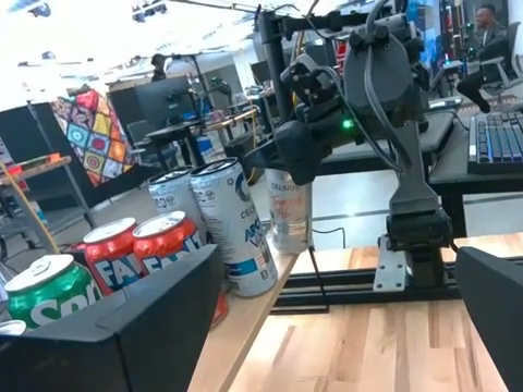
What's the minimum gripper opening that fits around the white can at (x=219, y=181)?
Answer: 5.3 centimeters
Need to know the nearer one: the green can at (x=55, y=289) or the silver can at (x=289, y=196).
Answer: the green can
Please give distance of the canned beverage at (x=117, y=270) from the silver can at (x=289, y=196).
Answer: 20.2 centimeters
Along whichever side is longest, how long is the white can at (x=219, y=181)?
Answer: 15.6 centimeters
